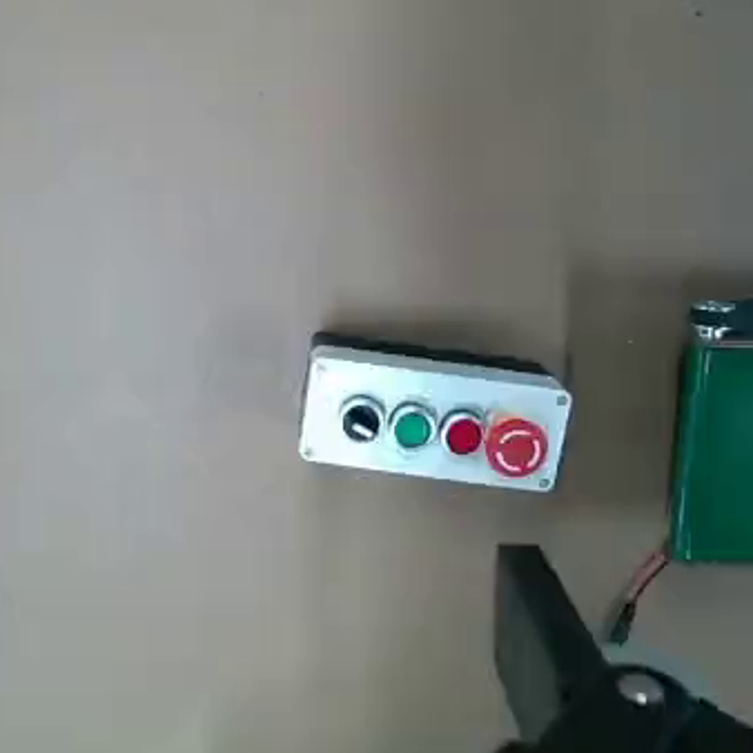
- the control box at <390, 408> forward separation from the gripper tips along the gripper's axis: 39.7 centimetres.
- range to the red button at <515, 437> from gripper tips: 42.2 centimetres.
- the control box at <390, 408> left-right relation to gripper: Right.
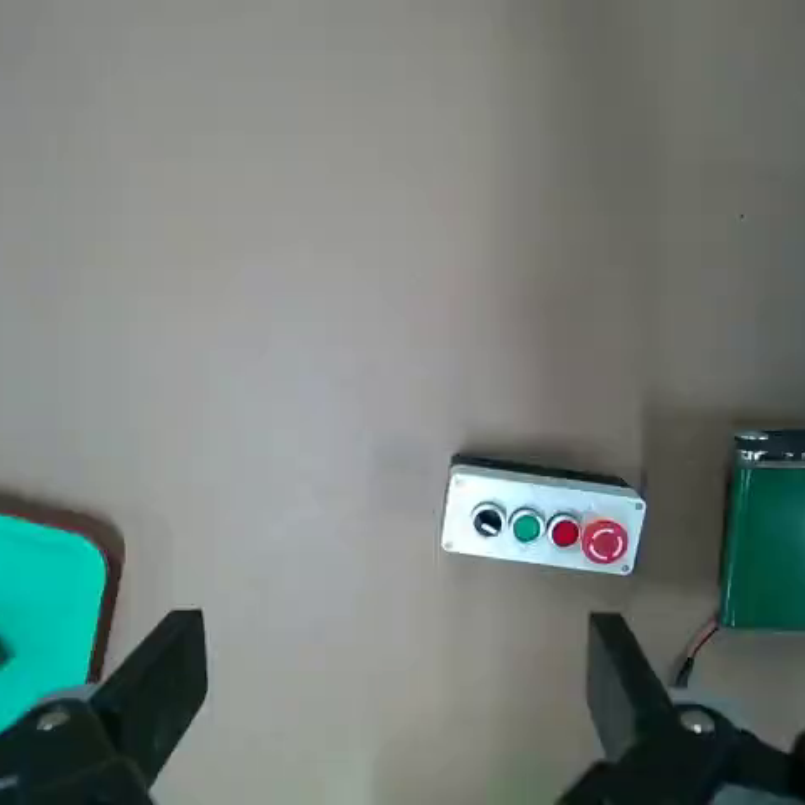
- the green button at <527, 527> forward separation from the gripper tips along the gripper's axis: 39.0 centimetres.
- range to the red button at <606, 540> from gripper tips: 42.5 centimetres.
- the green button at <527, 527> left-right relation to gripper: Right.
